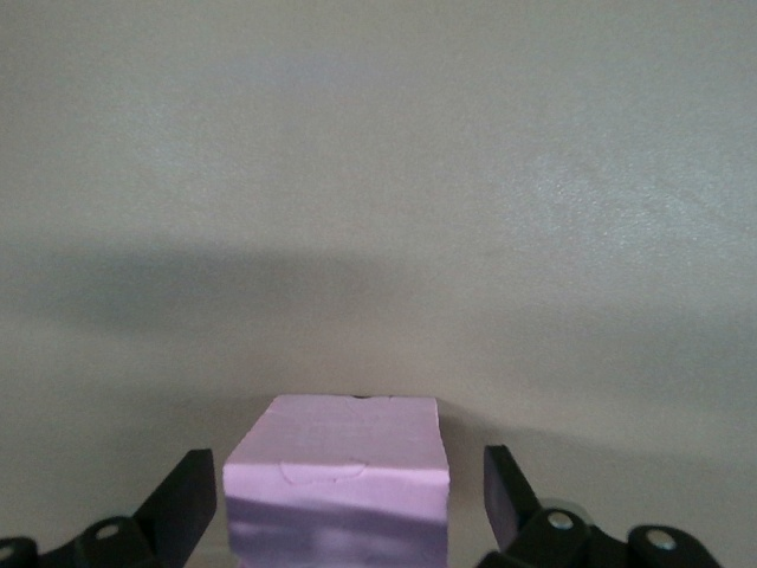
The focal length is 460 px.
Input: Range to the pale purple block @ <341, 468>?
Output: About 12.2 cm
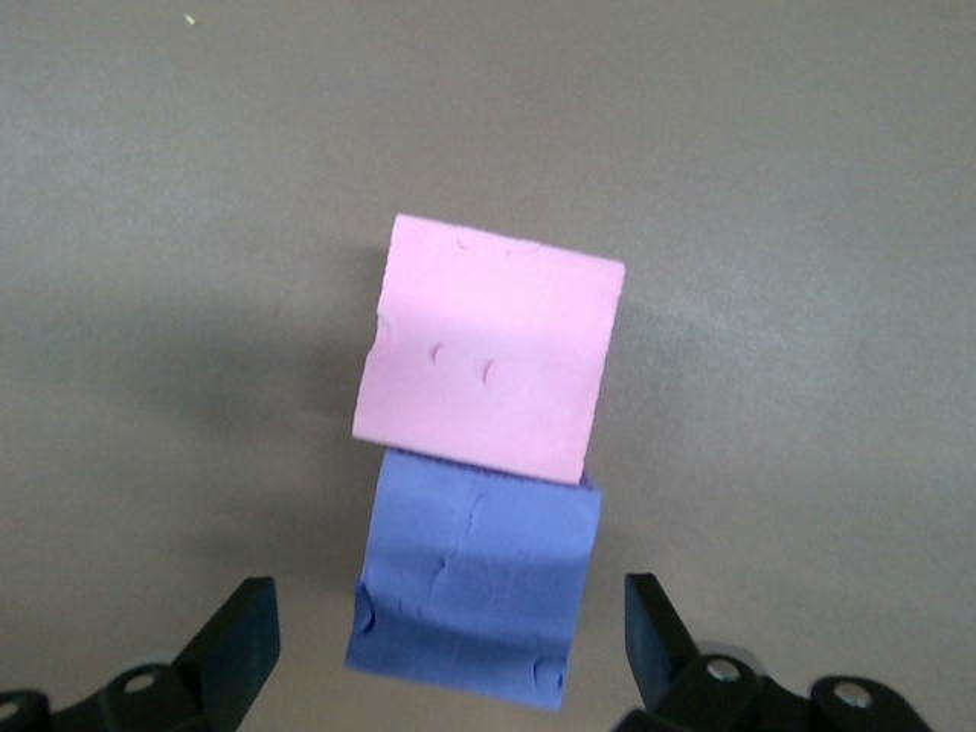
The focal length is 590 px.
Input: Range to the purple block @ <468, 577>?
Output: About 15.8 cm
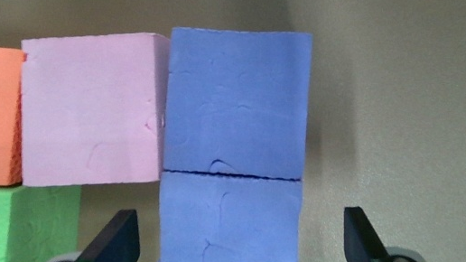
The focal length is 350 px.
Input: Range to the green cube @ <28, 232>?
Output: About 16.1 cm
